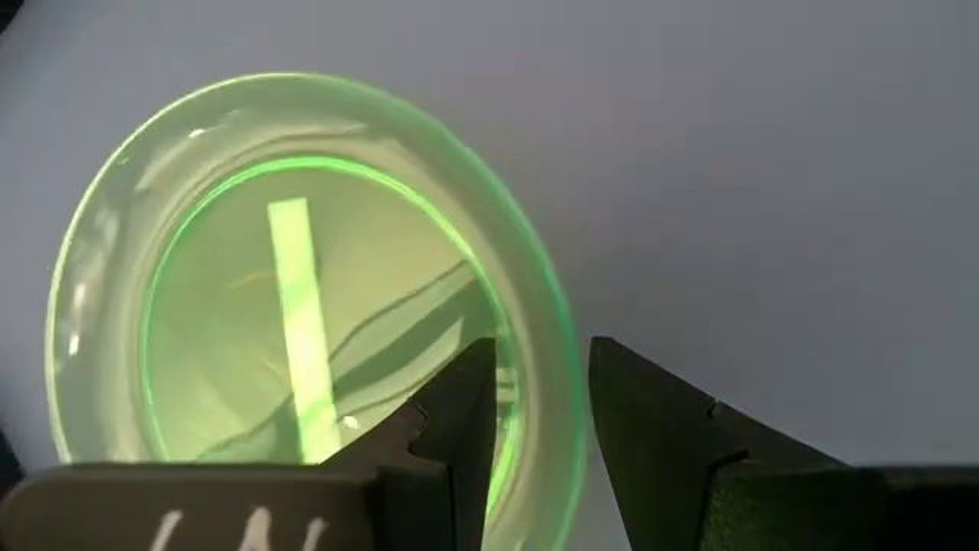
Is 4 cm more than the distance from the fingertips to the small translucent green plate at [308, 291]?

no

